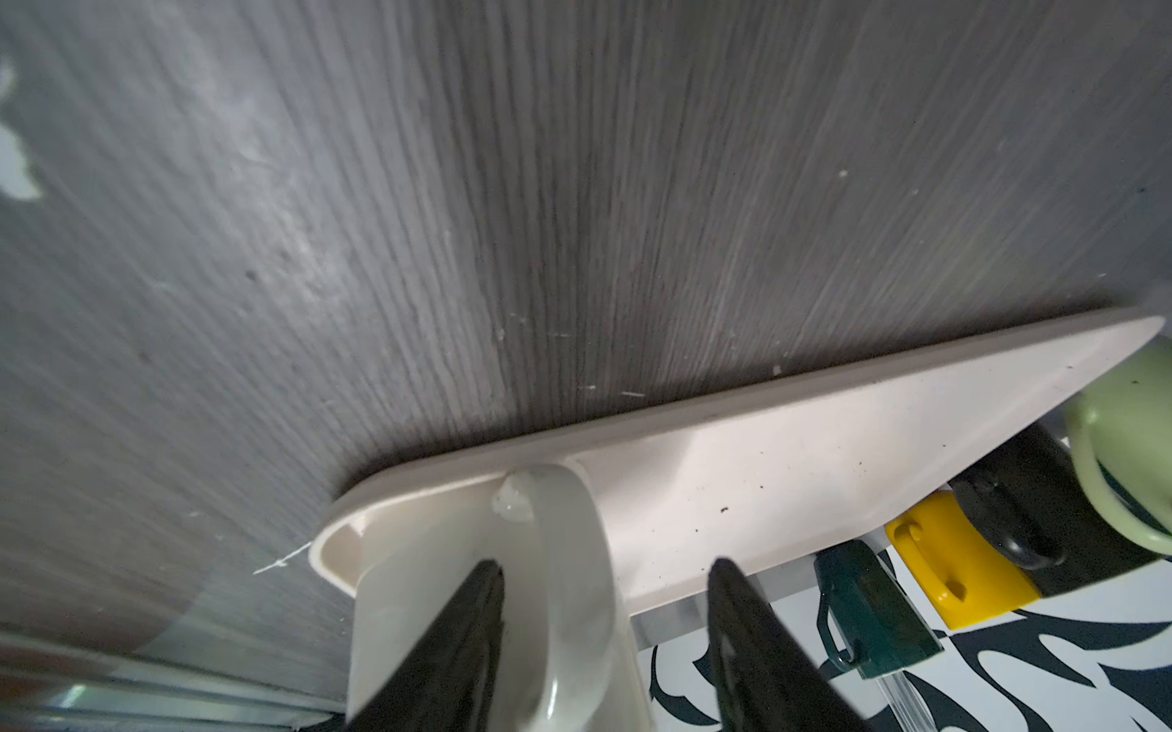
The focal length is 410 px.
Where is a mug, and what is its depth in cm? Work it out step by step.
Pixel: (889, 636)
Opposite edges: (817, 628), (903, 592)
Size in pixels = √((903 - 817)² + (628 - 592)²) = 93 px
Actual size ≈ 9.6 cm
Depth = focal length × actual size / size in pixels = 410 × 9.6 / 93 = 42.3 cm
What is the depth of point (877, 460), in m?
0.267
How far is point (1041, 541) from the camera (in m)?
0.284
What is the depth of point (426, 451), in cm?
12.6
